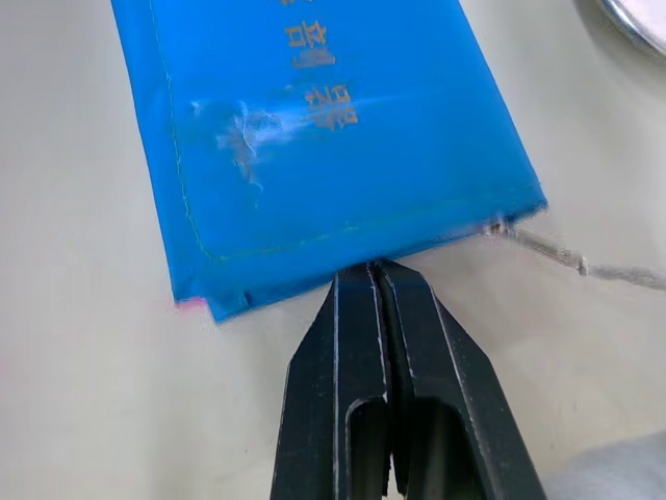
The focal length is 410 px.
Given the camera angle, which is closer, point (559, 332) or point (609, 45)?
point (559, 332)

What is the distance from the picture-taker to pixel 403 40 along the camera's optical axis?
10.7cm

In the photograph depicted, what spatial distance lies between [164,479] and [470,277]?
8.6 centimetres

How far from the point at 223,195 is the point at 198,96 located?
2.7 centimetres

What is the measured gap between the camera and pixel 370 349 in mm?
63

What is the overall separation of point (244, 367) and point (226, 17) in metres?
0.089

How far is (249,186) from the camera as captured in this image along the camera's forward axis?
0.094m

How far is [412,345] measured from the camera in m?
0.064

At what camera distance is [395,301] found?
74mm

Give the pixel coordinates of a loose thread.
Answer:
(562,256)

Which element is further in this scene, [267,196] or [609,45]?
[609,45]

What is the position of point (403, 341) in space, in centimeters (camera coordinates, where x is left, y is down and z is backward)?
(-1.1, 1.5, -6.5)

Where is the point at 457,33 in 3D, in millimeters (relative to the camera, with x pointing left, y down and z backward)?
(-35, -59, -112)

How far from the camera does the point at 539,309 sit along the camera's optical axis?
0.103m

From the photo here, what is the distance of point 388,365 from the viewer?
0.062 metres

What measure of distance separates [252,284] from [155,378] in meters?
0.034

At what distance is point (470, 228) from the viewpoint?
10.0 cm
